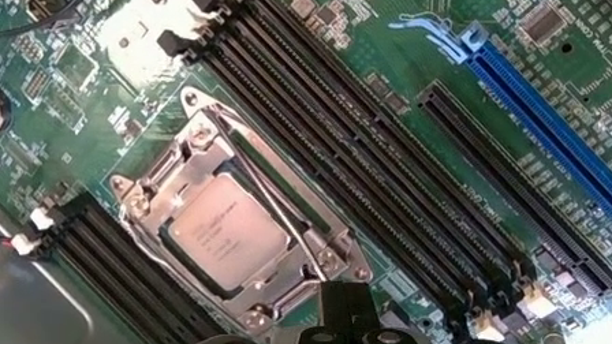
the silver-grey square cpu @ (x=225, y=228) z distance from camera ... 22 cm
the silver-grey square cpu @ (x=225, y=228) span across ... 4 cm
